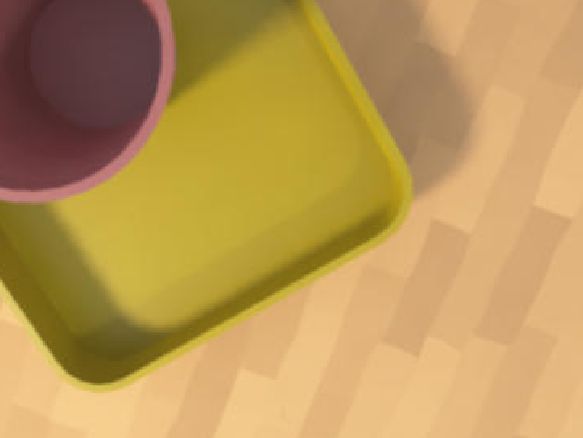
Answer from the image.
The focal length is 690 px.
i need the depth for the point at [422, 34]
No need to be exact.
25 cm

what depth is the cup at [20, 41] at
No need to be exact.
23 cm

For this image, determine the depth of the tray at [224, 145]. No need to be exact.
25 cm

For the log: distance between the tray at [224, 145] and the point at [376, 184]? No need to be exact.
6 cm

